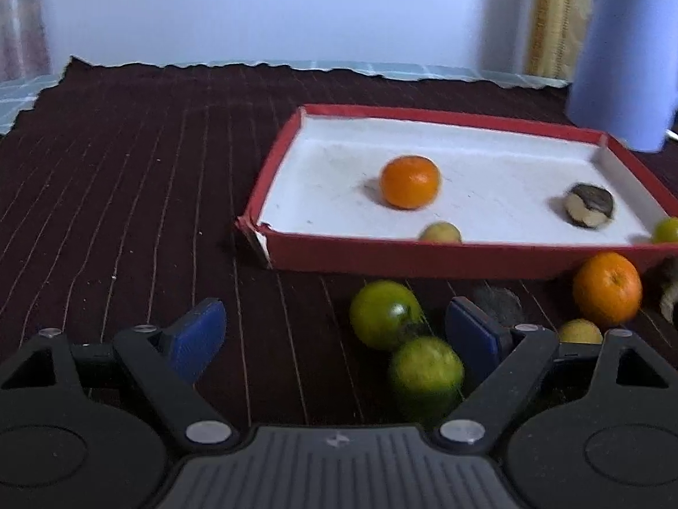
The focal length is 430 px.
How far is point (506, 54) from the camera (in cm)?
88.0
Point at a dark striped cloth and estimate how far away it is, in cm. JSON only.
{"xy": [88, 221], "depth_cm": 28.2}
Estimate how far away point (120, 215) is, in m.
0.29
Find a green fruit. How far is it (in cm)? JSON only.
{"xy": [384, 307], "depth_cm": 19.6}
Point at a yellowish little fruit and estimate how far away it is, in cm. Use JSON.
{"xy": [442, 231], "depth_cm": 24.7}
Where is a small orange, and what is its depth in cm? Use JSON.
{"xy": [409, 179], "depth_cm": 30.0}
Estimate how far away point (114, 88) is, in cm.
55.0
